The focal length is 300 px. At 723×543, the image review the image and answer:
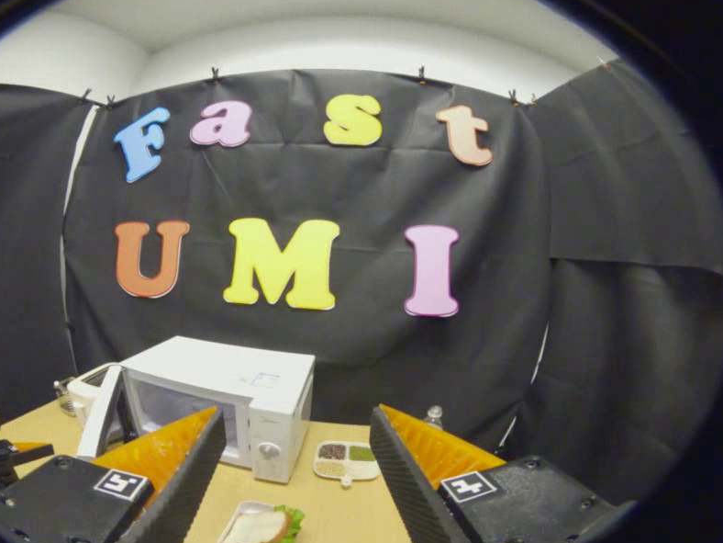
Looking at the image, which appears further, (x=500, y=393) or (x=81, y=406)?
(x=500, y=393)

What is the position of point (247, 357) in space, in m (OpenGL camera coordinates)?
(-0.282, -0.247, -0.669)

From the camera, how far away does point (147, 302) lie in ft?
2.756

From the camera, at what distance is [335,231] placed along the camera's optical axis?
3.039 feet

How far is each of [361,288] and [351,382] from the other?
34.7 centimetres

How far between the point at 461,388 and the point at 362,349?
38.7 centimetres

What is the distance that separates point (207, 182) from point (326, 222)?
1.473ft

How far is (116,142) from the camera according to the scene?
0.785 metres

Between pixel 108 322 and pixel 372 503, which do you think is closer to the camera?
pixel 372 503

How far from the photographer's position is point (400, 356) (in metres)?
0.904

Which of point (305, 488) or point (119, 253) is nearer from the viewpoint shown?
point (305, 488)

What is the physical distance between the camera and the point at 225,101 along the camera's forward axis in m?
0.850

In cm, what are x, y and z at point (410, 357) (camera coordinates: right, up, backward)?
(16.8, -30.7, -90.4)

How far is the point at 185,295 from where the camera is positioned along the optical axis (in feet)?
2.813

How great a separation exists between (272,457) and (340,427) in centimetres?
34.6

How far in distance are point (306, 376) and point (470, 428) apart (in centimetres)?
72.4

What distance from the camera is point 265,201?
0.910 m

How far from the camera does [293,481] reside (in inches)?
18.72

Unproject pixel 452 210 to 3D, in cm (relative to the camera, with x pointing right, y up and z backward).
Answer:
(30.7, 22.5, -91.7)

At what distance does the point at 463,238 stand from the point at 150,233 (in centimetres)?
107.4

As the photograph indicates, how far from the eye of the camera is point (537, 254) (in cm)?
90.0
